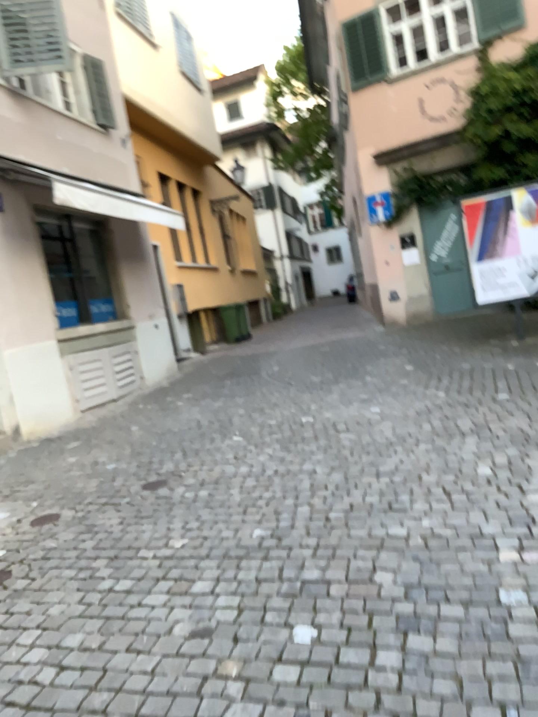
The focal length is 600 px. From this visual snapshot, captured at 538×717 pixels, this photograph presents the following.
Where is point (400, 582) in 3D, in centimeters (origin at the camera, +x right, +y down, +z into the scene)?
(57, 99, 257)

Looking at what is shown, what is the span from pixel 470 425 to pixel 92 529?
2.79 metres

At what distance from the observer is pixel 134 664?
225 centimetres

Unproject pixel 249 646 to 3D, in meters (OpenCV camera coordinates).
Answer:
(-0.07, 1.11, 2.25)

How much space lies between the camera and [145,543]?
3324 millimetres

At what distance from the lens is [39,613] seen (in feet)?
8.96

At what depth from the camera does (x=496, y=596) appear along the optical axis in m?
2.41

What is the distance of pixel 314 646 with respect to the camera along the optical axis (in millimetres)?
2207

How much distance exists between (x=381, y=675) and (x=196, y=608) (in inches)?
34.7

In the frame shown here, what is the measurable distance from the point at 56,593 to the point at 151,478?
1576 mm

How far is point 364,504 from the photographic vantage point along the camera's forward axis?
11.3 ft

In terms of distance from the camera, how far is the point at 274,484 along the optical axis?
3994 millimetres

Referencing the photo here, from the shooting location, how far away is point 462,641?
7.05 ft

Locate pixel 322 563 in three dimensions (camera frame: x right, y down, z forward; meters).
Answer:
(0.26, 1.00, 2.83)

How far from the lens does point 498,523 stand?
3.00m
